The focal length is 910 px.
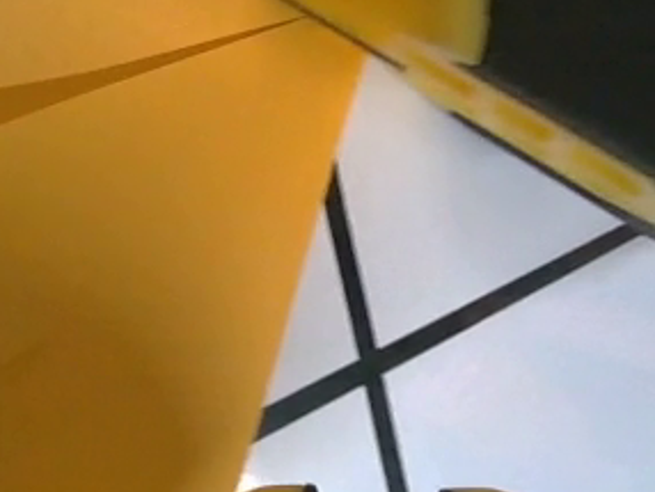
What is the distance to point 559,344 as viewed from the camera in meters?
0.17

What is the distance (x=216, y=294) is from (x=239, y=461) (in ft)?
0.07

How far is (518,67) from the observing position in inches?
3.63

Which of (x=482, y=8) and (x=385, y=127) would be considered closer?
(x=482, y=8)

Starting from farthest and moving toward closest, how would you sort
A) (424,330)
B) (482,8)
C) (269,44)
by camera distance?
1. (424,330)
2. (269,44)
3. (482,8)

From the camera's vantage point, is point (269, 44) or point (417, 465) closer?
point (269, 44)

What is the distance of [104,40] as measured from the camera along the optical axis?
10.9 centimetres

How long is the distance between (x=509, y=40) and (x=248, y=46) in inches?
1.62

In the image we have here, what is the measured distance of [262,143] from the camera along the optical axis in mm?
123

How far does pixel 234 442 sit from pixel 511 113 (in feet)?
0.18

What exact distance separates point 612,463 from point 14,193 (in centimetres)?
12.6

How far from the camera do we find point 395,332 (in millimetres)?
140

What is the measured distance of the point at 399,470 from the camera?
14.1cm

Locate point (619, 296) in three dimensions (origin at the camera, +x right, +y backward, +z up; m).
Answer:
(0.058, -0.177, -0.010)

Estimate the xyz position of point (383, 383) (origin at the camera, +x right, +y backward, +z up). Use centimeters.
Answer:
(0.9, -13.9, -2.1)

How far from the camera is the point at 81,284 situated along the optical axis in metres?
0.11

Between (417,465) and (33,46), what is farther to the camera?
(417,465)

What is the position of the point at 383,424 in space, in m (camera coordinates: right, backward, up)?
(0.009, -0.139, -0.027)

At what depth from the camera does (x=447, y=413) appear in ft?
0.48

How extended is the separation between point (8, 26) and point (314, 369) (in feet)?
0.20

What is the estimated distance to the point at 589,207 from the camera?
170mm

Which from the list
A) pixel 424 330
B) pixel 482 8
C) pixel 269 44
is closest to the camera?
pixel 482 8
